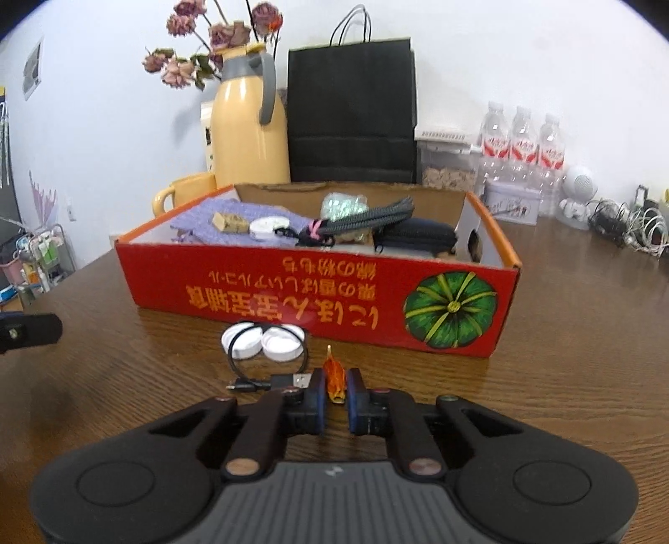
[INFO] camera-to-spot at (399, 68) distance: 43 cm
[INFO] the spot at (390, 377) z-depth: 19 cm
[INFO] 3D dist the spot at (527, 322) to the spot at (500, 67): 57 cm
[INFO] the spot at (503, 404) distance from lens: 16 cm
[INFO] distance from the spot at (330, 136) to the spot at (503, 404): 56 cm
[INFO] measured distance the spot at (591, 239) to the spot at (390, 377): 55 cm
[INFO] the spot at (591, 239) depth: 44 cm
[INFO] sensor-to-spot at (330, 136) distance: 55 cm
